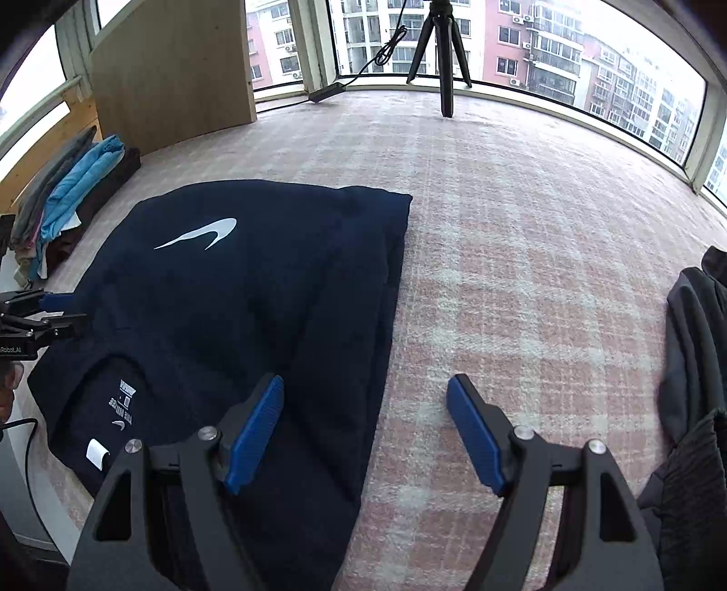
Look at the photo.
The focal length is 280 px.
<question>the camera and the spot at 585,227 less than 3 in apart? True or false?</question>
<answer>false</answer>
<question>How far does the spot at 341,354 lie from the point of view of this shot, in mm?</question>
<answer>I'd estimate 125 mm.</answer>
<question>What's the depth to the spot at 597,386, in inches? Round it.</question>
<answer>The depth is 4 in.</answer>
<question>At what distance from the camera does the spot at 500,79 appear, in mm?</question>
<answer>About 336 mm from the camera.</answer>
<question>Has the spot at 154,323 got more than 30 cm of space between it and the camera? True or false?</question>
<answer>false</answer>
